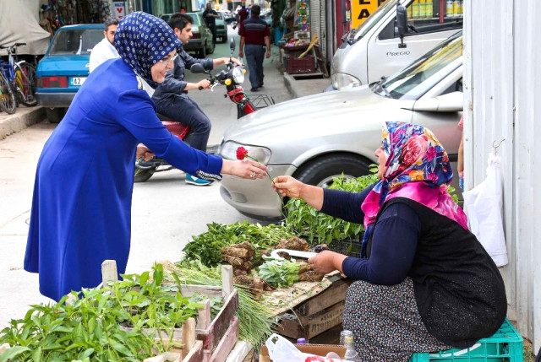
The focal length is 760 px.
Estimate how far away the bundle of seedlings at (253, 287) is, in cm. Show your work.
Endpoints: (234, 277), (261, 297)
Actual size ≈ 17.5 cm
Apparent size = √((261 − 234)² + (297 − 277)²) = 34 px
Depth = focal length × actual size ÷ apparent size = 760 × 17.5 ÷ 34 = 391.2 cm
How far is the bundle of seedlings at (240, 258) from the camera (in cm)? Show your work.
Endpoints: (221, 253), (255, 253)
Actual size ≈ 19.5 cm
Apparent size = 255 − 221 = 34 px
Depth = focal length × actual size ÷ apparent size = 760 × 19.5 ÷ 34 = 435.9 cm
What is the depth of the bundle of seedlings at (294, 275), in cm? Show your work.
Endpoints: (257, 271), (322, 278)
Actual size ≈ 36.5 cm
Apparent size = √((322 − 257)² + (278 − 271)²) = 65 px
Depth = focal length × actual size ÷ apparent size = 760 × 36.5 ÷ 65 = 426.8 cm
